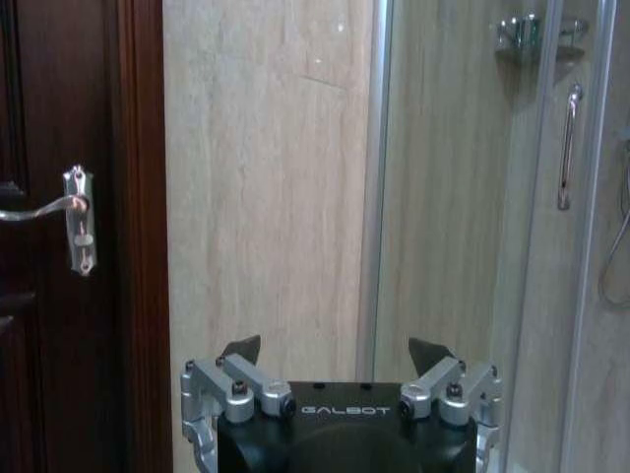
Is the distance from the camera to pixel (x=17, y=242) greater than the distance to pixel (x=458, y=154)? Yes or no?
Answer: no
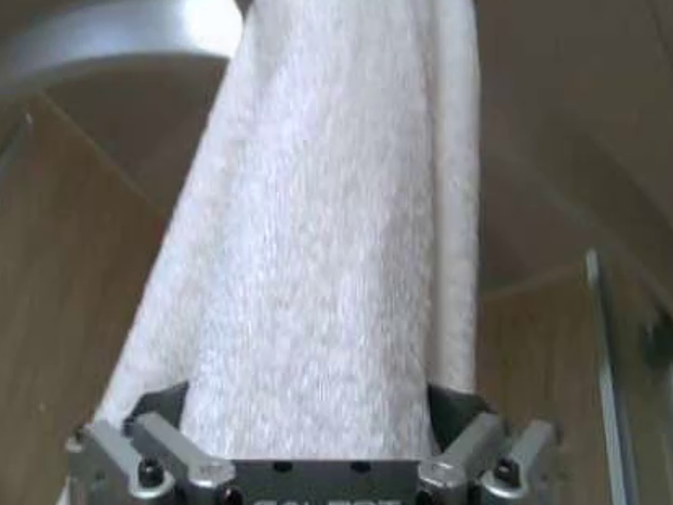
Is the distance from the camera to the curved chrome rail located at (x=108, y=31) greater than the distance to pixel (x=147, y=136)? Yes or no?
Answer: no
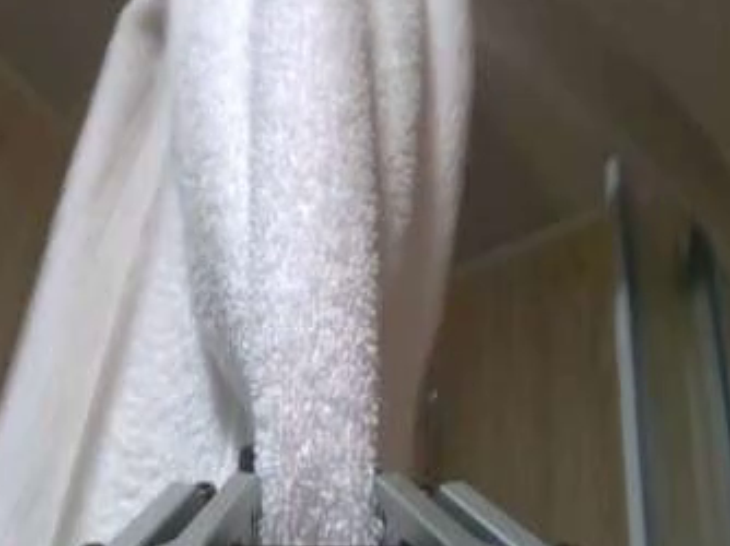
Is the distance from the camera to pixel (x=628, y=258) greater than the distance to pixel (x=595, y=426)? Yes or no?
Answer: no
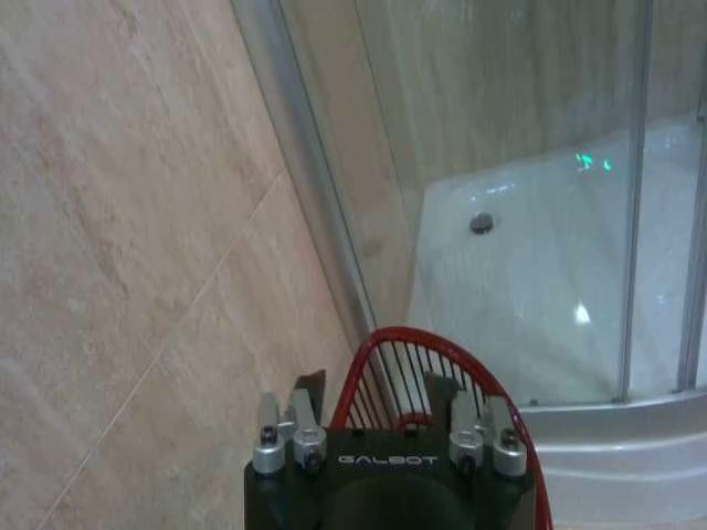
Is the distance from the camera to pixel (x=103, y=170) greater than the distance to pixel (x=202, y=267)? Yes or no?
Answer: no
